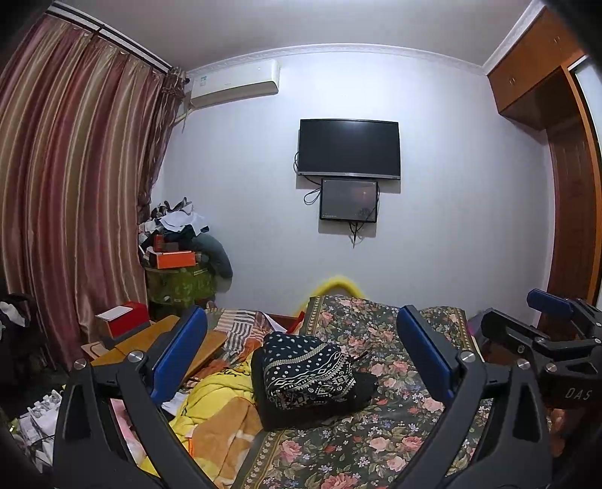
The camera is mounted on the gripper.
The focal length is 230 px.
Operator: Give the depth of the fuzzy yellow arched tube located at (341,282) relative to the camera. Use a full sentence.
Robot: Looking through the camera, the fuzzy yellow arched tube located at (341,282) is about 165.1 centimetres away.
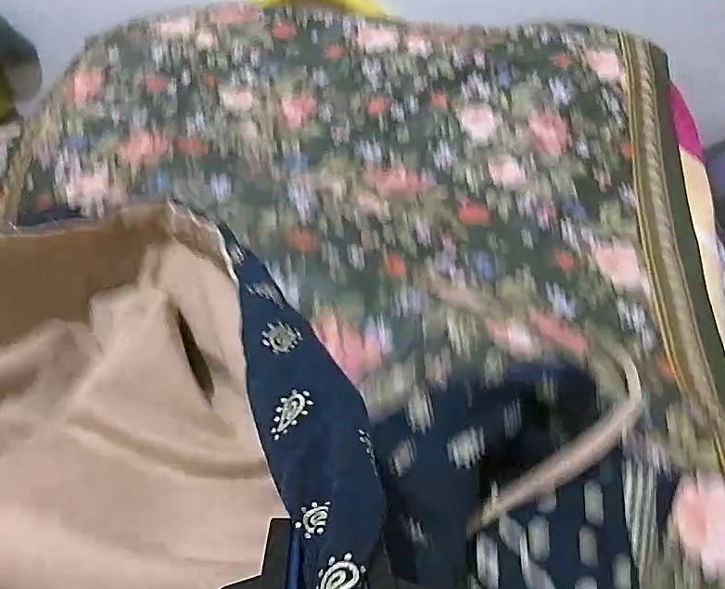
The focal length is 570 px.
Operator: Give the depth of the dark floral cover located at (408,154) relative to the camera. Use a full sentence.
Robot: Looking through the camera, the dark floral cover located at (408,154) is about 53.7 centimetres away.
